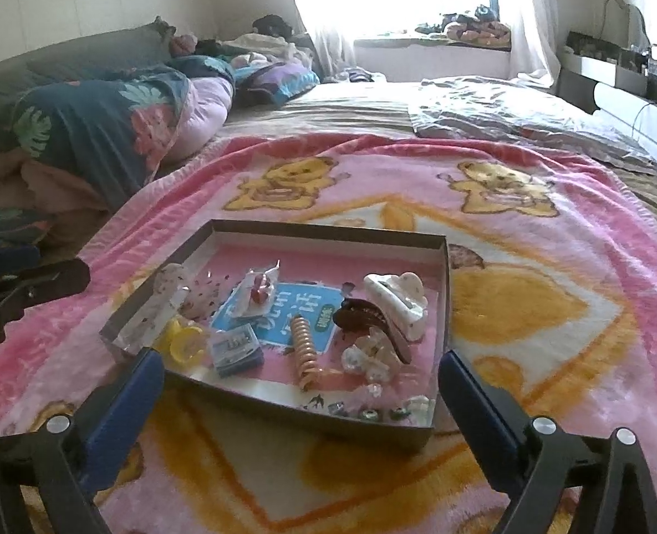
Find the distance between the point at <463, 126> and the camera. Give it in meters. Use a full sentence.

The camera sees the point at <463, 126> at a depth of 0.728 meters.

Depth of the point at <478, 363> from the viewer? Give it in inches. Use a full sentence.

In camera coordinates, the point at <478, 363> has a depth of 10.3 inches.

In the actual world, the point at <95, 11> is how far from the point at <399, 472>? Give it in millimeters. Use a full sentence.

The 3D distance between the point at <95, 11> and the point at <399, 472> comes to 2314 millimeters.

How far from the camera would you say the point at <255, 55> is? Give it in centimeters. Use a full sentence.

The distance from the camera to the point at <255, 55> is 174.9 centimeters.

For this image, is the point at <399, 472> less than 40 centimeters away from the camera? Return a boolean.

True

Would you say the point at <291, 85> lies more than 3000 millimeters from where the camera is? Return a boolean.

False

